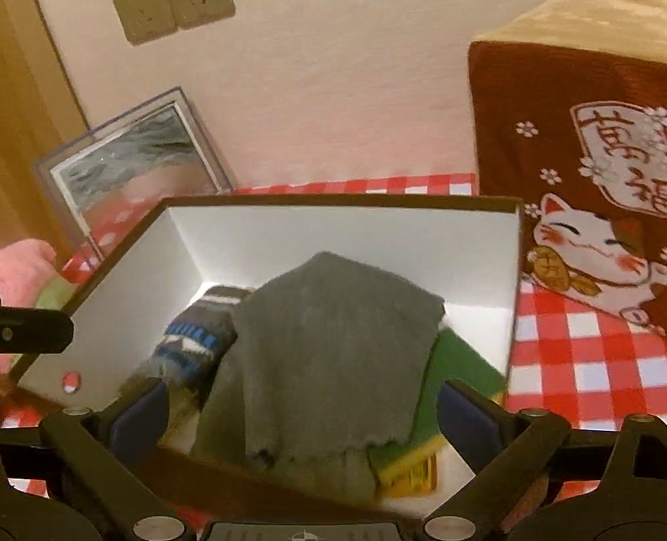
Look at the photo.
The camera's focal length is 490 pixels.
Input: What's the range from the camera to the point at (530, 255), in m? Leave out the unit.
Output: 0.416
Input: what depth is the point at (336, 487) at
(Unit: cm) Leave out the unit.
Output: 29.0
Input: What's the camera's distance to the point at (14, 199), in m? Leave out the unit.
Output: 0.567
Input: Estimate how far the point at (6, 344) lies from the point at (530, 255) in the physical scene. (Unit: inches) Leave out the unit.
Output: 15.6
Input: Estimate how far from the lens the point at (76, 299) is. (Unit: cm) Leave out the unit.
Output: 38.4
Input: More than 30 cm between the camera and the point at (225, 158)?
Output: yes
